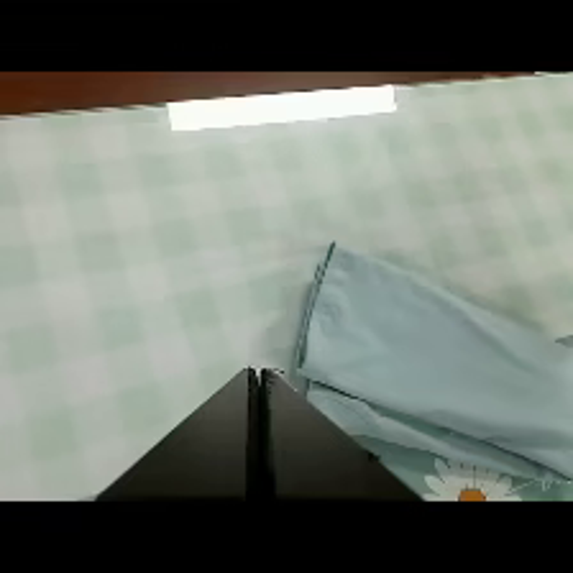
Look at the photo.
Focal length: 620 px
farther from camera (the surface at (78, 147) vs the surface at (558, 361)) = the surface at (558, 361)
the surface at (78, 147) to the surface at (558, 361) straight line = 0.598 metres
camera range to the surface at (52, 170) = 0.603 metres
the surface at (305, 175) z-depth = 0.704 metres
